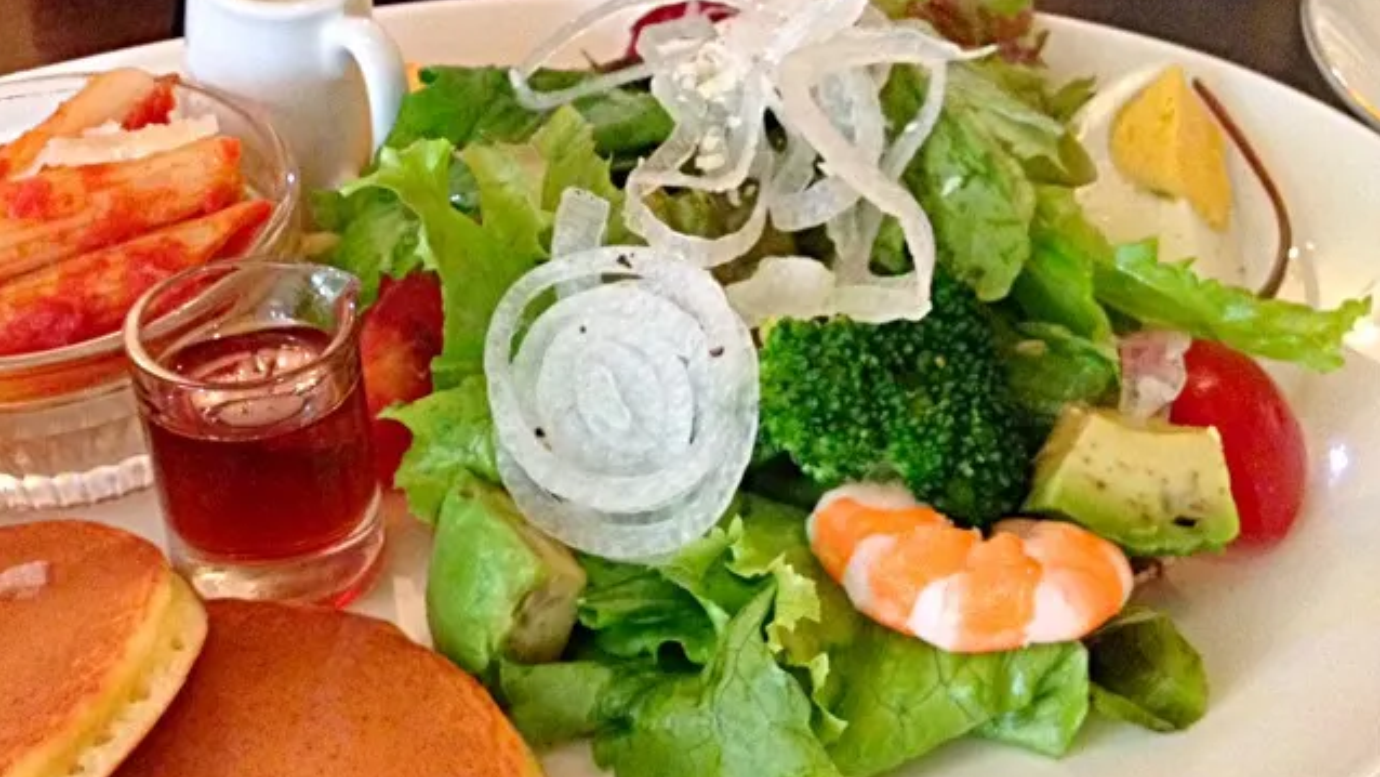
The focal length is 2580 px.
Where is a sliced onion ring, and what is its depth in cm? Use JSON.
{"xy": [621, 401], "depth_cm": 36.1}
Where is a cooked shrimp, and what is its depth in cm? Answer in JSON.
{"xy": [967, 570], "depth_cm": 33.9}
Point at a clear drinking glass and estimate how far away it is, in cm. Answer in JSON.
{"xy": [260, 429], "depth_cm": 37.2}
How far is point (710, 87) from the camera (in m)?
0.377
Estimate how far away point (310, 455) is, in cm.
37.5
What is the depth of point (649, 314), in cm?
36.1
